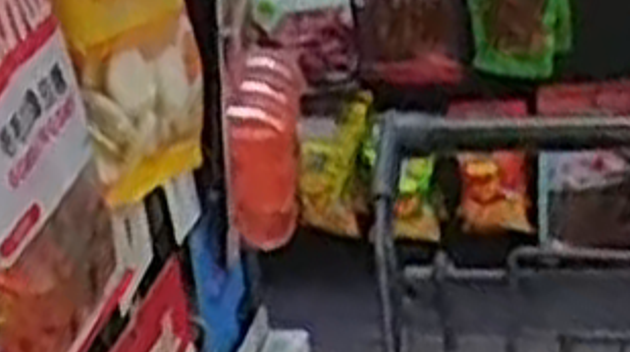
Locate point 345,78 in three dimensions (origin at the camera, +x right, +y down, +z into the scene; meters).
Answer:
(0.050, -0.161, 2.532)

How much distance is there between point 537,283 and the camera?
3.346 ft

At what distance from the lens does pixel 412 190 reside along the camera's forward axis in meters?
2.391

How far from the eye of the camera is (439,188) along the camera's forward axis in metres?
2.417

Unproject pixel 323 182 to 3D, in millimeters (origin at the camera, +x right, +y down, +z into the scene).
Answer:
(12, 10, 2408)

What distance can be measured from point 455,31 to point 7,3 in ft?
6.321

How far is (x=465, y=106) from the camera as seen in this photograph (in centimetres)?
255.7

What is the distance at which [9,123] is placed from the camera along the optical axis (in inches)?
20.73

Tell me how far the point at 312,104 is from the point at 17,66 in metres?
2.043

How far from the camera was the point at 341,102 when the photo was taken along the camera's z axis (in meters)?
2.564

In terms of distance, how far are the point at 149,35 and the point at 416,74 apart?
1.880 m

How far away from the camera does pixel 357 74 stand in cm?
255.2

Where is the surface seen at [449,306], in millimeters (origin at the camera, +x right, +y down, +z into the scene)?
(90, 88, 1032)

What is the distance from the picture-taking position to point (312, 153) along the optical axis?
2.372 m

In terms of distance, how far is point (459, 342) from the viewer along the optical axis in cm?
102.5

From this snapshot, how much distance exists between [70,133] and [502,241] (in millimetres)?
2066
